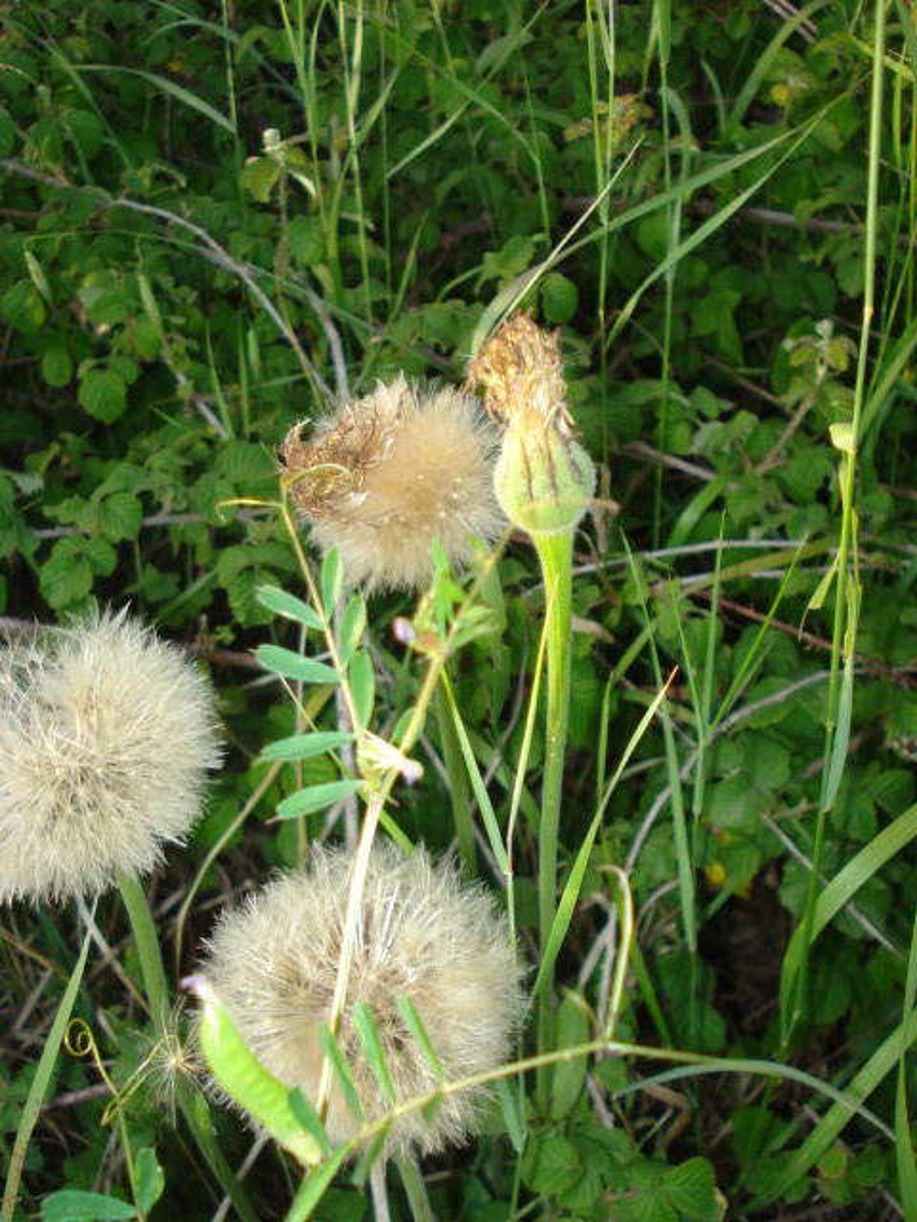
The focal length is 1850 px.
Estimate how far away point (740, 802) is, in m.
0.416
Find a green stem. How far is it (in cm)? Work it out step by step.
Pixel: (553, 745)
Opposite edges: (545, 1093), (564, 531)
Size in the image = √((564 - 545)² + (1093 - 531)²) = 562 px
Actual size ≈ 9.7 cm
Depth = focal length × actual size / size in the image = 1850 × 9.7 / 562 = 31.9 cm
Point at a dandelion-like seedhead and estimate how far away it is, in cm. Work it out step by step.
Pixel: (384, 967)
Opposite edges: (224, 913), (507, 1054)
Size in the image = √((507 - 224)² + (1054 - 913)²) = 316 px
Actual size ≈ 5.7 cm
Depth = focal length × actual size / size in the image = 1850 × 5.7 / 316 = 33.4 cm
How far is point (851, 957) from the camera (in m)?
0.444
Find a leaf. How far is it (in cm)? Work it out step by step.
Pixel: (373, 1049)
Opposite edges: (358, 1001), (392, 1106)
Size in the image = √((392 - 358)² + (1106 - 1001)²) = 110 px
Actual size ≈ 1.7 cm
Depth = focal length × actual size / size in the image = 1850 × 1.7 / 110 = 28.6 cm
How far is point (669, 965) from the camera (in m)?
0.439
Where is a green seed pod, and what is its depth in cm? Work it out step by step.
Pixel: (249, 1077)
Opposite edges: (188, 982), (310, 1165)
Size in the image = √((310 - 188)² + (1165 - 982)²) = 220 px
Actual size ≈ 3.2 cm
Depth = focal length × actual size / size in the image = 1850 × 3.2 / 220 = 26.9 cm
